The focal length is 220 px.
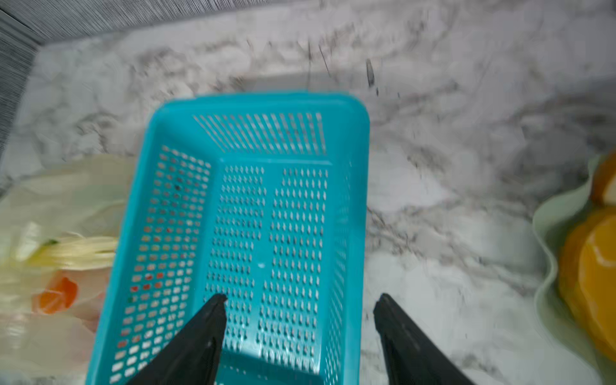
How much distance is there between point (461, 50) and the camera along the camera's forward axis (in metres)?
0.311

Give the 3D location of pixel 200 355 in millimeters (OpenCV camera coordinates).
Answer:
(-35, 54, 74)

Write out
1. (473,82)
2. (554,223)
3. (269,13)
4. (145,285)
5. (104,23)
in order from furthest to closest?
(104,23)
(269,13)
(473,82)
(145,285)
(554,223)

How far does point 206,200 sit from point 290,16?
1.123ft

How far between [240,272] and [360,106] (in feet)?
0.838

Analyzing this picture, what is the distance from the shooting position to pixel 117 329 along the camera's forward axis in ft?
0.735

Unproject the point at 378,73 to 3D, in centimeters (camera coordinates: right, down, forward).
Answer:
(12.0, -16.3, 33.2)

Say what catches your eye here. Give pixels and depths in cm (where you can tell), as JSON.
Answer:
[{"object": "turquoise perforated plastic basket", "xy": [254, 212], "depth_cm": 32.3}, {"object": "crinkly pale yellow plastic bag", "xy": [59, 206]}, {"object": "marbled white tabletop", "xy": [433, 167], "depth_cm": 27.9}]

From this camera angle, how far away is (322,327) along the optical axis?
0.884 ft

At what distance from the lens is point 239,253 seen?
1.035ft

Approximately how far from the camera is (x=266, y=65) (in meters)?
0.386

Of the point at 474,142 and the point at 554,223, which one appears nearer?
the point at 554,223

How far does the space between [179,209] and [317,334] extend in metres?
0.236

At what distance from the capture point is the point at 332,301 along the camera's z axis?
9.90 inches

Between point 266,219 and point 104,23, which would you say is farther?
point 104,23

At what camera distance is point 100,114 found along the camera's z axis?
45.8 cm

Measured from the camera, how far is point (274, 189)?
32.4 centimetres

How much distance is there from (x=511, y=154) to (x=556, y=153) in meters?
0.044
